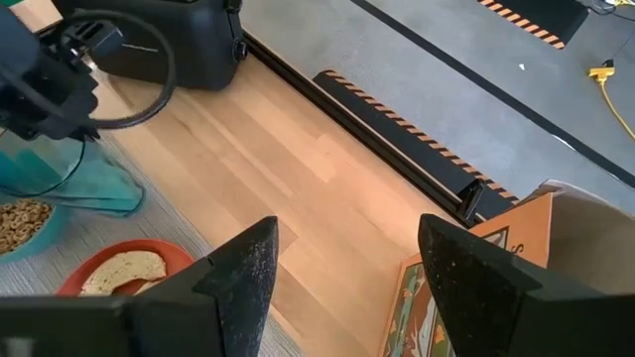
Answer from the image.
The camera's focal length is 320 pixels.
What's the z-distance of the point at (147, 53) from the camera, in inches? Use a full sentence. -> The distance from the camera to the point at (147, 53) is 19.7 inches.
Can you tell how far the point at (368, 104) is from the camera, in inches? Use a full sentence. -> In camera coordinates, the point at (368, 104) has a depth of 63.3 inches.
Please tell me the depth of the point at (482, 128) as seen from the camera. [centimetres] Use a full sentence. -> The distance from the camera to the point at (482, 128) is 163.2 centimetres.
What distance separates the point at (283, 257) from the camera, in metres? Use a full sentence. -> From where the picture was taken, the point at (283, 257) is about 0.475 metres away.
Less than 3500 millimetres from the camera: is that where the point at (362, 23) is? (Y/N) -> Y
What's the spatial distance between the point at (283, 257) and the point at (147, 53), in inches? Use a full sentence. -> The straight-line distance between the point at (283, 257) and the point at (147, 53) is 15.1 inches.
